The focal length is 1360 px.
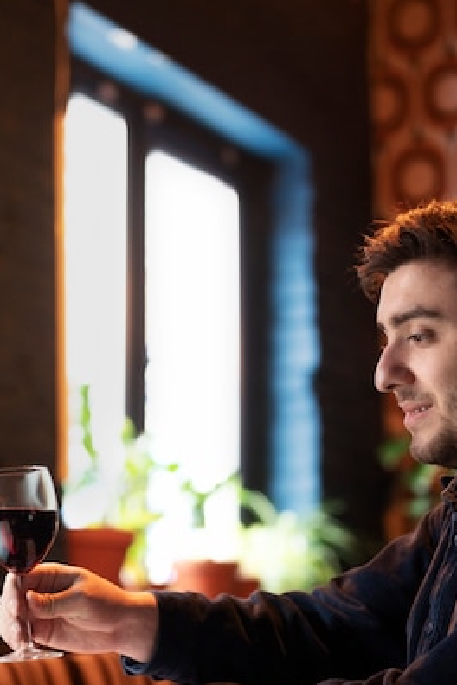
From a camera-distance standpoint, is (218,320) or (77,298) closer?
(77,298)

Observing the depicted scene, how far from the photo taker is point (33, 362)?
315 cm

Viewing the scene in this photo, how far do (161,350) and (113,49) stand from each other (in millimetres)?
938

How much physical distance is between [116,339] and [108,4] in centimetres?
97

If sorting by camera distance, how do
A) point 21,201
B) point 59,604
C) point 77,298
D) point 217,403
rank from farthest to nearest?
point 217,403 > point 77,298 > point 21,201 > point 59,604

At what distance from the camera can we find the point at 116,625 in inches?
61.8

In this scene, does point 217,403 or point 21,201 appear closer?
point 21,201

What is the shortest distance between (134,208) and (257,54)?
730 mm

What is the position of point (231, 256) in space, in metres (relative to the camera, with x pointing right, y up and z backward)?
(0.01, 0.30, -4.75)

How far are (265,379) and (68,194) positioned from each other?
1.19 metres

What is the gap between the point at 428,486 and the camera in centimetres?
490

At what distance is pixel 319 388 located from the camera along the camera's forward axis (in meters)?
4.69

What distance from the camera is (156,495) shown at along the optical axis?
3.79 metres

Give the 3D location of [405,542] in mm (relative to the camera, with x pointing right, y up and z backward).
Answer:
(236, -266, -1803)

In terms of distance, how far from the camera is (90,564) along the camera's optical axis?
3.19 m

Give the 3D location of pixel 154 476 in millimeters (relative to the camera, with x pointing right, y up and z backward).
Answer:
(-200, -364, -3679)

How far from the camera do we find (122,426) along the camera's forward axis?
13.0 ft

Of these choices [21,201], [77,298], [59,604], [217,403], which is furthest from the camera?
[217,403]

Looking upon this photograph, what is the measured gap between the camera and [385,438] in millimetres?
5126

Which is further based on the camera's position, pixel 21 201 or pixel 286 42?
pixel 286 42

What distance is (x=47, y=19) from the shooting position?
335 centimetres

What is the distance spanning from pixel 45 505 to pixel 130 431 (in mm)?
2256

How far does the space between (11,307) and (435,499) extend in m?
2.28
